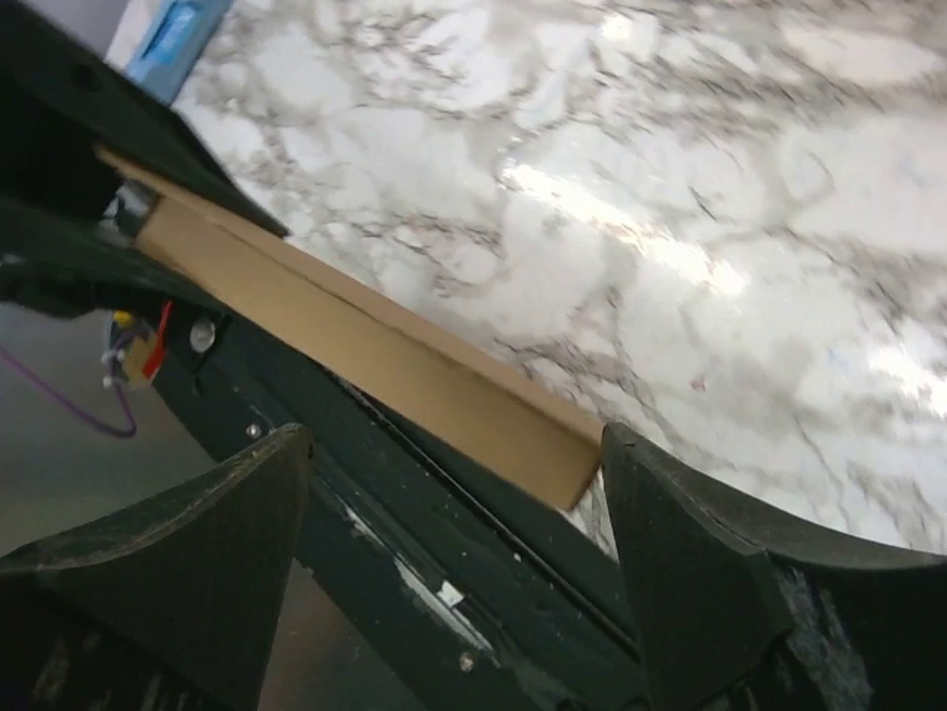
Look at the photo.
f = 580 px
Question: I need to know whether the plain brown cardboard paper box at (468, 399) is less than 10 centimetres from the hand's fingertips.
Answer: Yes.

